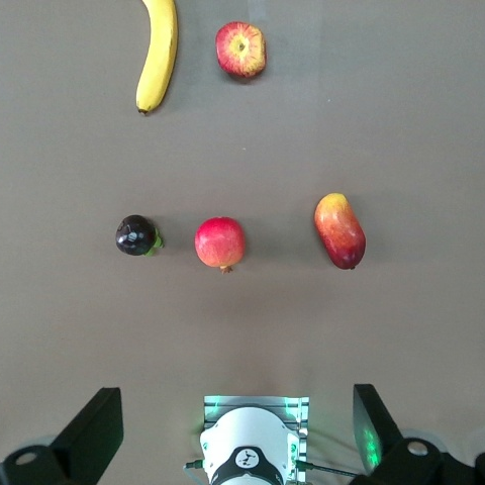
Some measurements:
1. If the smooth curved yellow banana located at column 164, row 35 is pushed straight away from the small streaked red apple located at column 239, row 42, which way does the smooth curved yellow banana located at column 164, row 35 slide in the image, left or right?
Left.
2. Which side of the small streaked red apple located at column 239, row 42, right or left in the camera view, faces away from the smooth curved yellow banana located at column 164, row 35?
Right.
